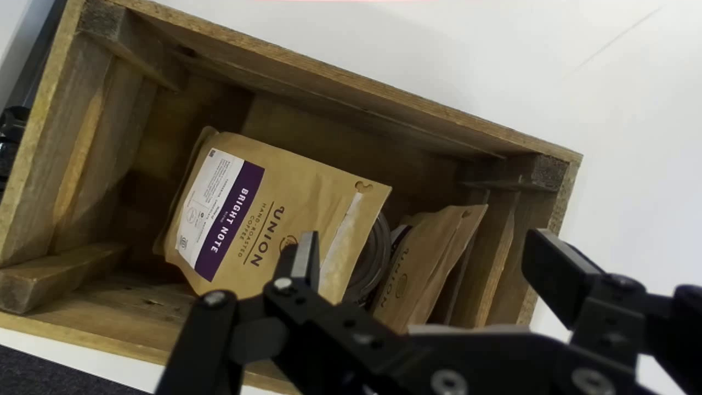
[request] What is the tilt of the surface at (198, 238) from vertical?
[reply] 44°
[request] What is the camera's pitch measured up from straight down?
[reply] 8°
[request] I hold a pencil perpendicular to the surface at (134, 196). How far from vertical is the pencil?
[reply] 0°
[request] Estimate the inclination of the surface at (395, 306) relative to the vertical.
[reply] 2°
